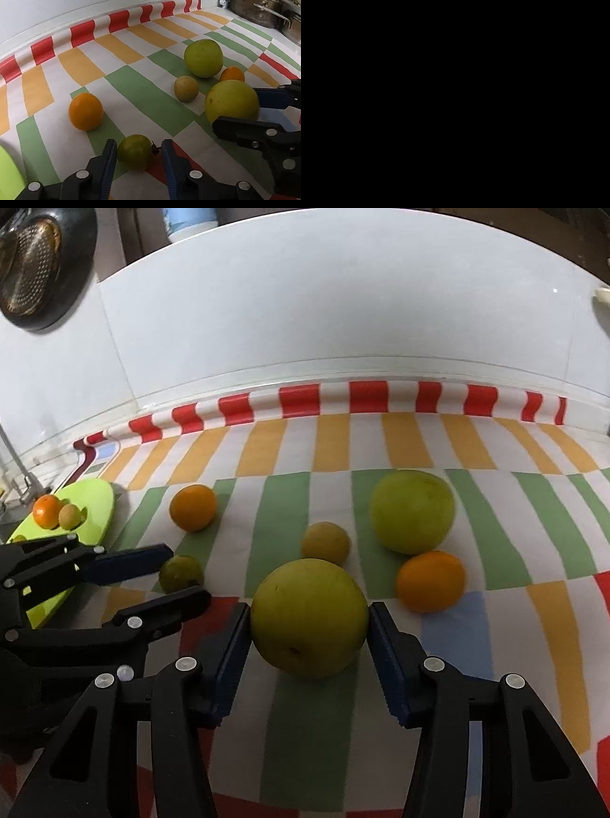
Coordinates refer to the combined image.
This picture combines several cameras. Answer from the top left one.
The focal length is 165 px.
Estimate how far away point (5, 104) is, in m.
0.179
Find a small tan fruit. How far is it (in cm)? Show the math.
Location: (186, 89)
Edge pixels: (186, 75), (186, 103)
Span in pixels = 103 - 75 = 28 px
Actual span ≈ 2.9 cm
Distance = focal length · actual span / span in pixels = 165 · 2.9 / 28 = 17.1 cm
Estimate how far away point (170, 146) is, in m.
0.108
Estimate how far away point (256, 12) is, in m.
0.361
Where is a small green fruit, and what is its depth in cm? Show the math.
Location: (135, 152)
Edge pixels: (121, 140), (150, 162)
Span in pixels = √((150 - 121)² + (162 - 140)²) = 36 px
Actual span ≈ 2.7 cm
Distance = focal length · actual span / span in pixels = 165 · 2.7 / 36 = 12.4 cm
